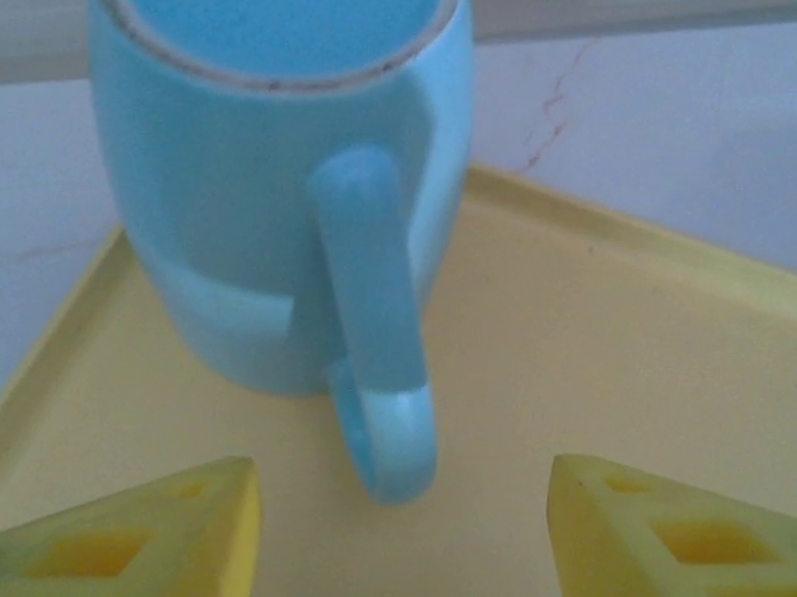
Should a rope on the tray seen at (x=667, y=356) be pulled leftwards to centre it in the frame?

yes

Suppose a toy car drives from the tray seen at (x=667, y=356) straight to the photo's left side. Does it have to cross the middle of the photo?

yes

